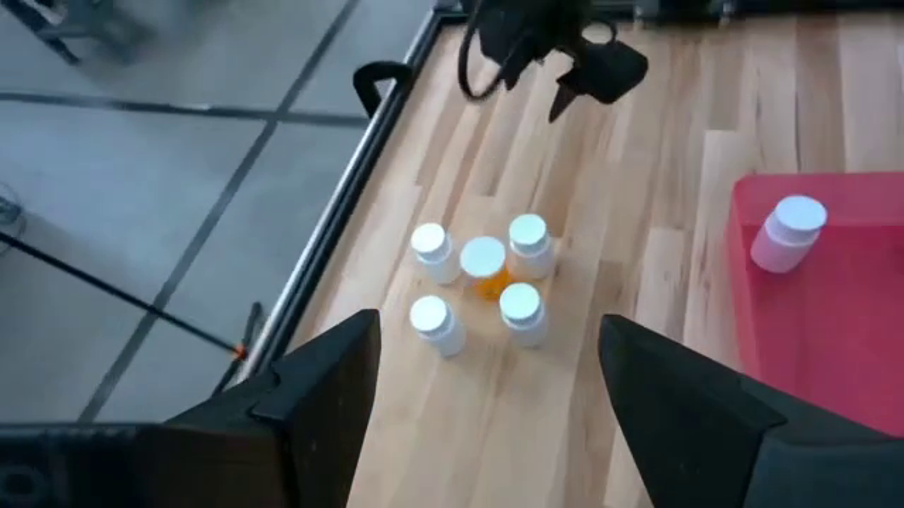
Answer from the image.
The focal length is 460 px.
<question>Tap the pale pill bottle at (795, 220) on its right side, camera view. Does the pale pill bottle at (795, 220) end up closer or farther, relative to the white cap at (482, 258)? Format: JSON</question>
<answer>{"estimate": "closer"}</answer>
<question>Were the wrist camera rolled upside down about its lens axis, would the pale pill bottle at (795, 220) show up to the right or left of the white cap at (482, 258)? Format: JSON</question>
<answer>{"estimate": "left"}</answer>
